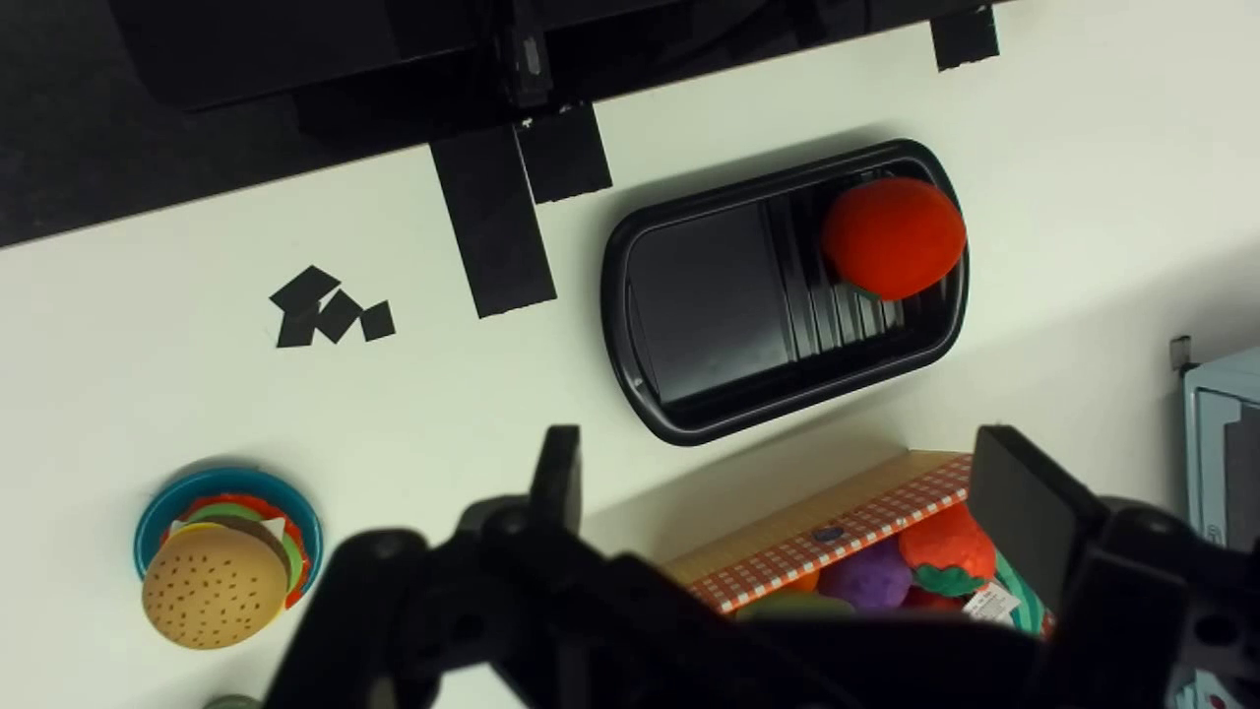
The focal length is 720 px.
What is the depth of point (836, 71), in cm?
47.5
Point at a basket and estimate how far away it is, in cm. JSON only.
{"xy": [880, 515], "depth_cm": 45.5}
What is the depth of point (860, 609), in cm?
46.8
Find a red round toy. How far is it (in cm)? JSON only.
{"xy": [893, 238], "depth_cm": 43.2}
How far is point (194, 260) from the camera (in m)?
0.40
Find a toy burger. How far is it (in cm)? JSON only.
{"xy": [214, 587], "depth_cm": 37.6}
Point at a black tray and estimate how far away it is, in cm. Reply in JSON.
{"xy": [710, 304], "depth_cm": 48.1}
